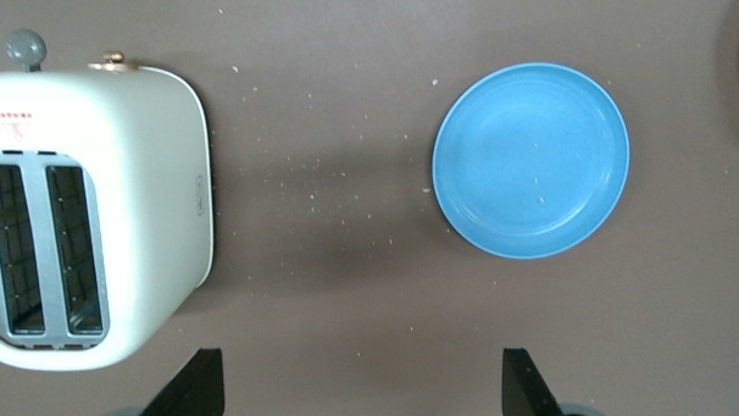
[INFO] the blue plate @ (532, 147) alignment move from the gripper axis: Right: 15.1cm, up: 6.7cm
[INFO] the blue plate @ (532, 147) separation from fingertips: 36.7cm
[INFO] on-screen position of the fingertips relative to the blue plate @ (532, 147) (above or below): Below
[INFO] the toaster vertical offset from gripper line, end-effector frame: Up: 1.8cm
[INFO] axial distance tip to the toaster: 16.1cm
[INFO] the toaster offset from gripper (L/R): Left: 18.9cm
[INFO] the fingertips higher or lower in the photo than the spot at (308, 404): Higher
